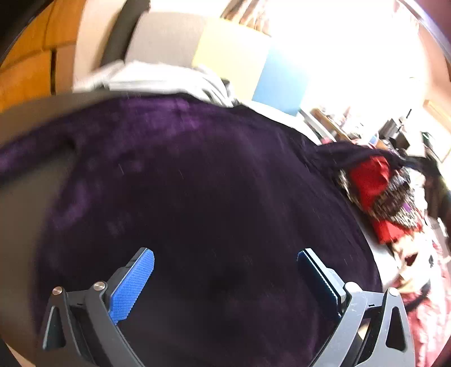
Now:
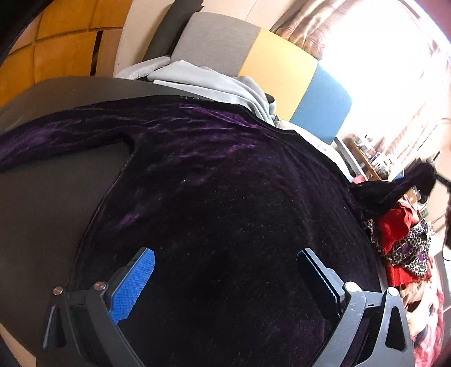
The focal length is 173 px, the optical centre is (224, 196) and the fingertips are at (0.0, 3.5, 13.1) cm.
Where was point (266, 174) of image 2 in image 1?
[211, 150]
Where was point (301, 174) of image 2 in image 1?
[254, 144]
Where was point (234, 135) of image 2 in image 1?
[175, 121]
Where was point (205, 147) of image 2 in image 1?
[145, 137]
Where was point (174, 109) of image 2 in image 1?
[118, 109]
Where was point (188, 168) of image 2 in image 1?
[128, 159]
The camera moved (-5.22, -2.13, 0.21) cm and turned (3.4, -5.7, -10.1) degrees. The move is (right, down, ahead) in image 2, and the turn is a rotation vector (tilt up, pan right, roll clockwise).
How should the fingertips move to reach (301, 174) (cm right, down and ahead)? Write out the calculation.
In image 1: (254, 144)
Lens distortion: too large to triangulate
Depth by eye ≈ 30.5 cm
Right of the camera ≈ 14.7 cm
Down from the camera ≈ -4.3 cm
Offset = (right, down, depth) - fingertips = (14.7, -4.3, 30.5) - (0.0, 3.5, 13.1) = (14.7, -7.8, 17.4) cm
Between the fingers? no
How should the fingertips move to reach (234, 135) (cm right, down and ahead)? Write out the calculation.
In image 1: (175, 121)
Lens distortion: too large to triangulate
Depth by eye ≈ 30.1 cm
Right of the camera ≈ 1.8 cm
Down from the camera ≈ -11.1 cm
Offset = (right, down, depth) - fingertips = (1.8, -11.1, 30.1) - (0.0, 3.5, 13.1) = (1.8, -14.6, 17.0) cm
Between the fingers? no
